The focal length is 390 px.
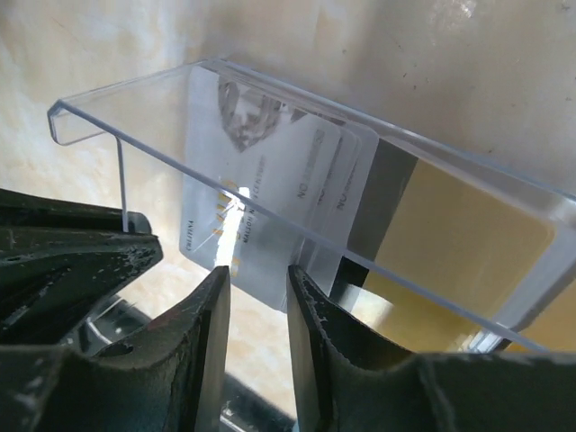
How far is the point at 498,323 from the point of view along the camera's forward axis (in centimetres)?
12.0

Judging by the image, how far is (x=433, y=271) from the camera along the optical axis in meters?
0.122

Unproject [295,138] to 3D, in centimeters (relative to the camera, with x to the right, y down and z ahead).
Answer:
(0.2, -2.4, 12.0)

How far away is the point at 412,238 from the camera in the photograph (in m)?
0.121

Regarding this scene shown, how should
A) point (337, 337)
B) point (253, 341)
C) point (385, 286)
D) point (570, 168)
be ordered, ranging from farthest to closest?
point (253, 341)
point (385, 286)
point (570, 168)
point (337, 337)

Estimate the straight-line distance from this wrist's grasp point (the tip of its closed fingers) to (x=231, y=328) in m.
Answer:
0.079

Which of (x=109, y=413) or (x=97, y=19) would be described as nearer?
(x=109, y=413)

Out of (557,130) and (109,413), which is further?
(557,130)

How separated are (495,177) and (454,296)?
38 mm

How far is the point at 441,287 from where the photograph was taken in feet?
0.404

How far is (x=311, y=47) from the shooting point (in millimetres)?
118

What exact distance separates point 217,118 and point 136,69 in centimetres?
5.1

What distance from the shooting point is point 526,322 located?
0.116 meters

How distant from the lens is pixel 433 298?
0.124 metres

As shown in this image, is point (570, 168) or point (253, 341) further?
point (253, 341)

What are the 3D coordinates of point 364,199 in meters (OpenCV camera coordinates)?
(0.024, -0.005, 0.121)

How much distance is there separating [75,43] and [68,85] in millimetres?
23

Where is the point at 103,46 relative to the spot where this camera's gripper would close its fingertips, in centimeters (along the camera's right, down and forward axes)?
(-6.4, -9.0, 0.6)

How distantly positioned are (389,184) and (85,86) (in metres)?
0.141

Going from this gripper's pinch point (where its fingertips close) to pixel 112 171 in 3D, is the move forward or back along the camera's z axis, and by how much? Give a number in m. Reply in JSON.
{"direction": "forward", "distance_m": 0.043}

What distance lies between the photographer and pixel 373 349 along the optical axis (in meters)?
0.074

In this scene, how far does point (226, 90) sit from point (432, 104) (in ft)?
0.205

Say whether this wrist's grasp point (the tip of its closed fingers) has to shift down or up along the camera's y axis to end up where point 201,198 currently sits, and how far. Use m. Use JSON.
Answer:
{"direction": "up", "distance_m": 0.028}

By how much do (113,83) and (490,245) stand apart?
154 millimetres

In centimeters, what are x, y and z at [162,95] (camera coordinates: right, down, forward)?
(-4.6, -4.4, 14.0)

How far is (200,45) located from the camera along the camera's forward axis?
134 millimetres

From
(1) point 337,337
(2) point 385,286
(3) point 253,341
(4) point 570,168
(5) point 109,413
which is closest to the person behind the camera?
(5) point 109,413
